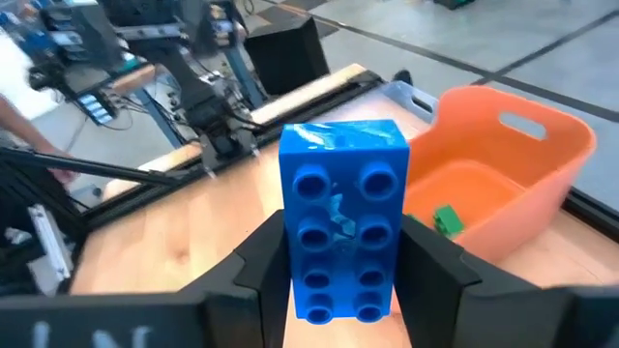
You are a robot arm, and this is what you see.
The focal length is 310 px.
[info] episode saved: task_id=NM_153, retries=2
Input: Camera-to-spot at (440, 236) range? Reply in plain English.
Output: That's 8.4 centimetres.
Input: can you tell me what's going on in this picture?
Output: a black gripper is holding a blue block with round studs above a wooden table, with an orange bin behind it and robot equipment in the background.
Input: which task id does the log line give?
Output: it's NM_153
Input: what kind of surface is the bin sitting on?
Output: it's sitting on a light wooden tabletop.
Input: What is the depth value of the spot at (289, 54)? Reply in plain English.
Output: Looks like 239.4 centimetres.
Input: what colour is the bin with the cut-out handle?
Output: the bin is orange.
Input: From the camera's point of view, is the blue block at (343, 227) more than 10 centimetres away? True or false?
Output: false
